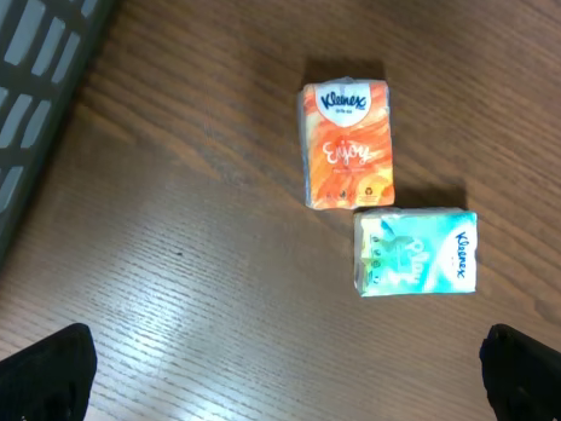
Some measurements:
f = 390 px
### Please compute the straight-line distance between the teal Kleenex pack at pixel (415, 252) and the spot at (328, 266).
5.9 centimetres.

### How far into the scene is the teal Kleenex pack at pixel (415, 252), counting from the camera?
23.6 centimetres.

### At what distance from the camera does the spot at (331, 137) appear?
22.9 centimetres.

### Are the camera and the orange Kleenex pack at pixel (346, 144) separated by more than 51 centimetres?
No.

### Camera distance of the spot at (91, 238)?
25.4 centimetres.

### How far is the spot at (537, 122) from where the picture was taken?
26.7 centimetres.

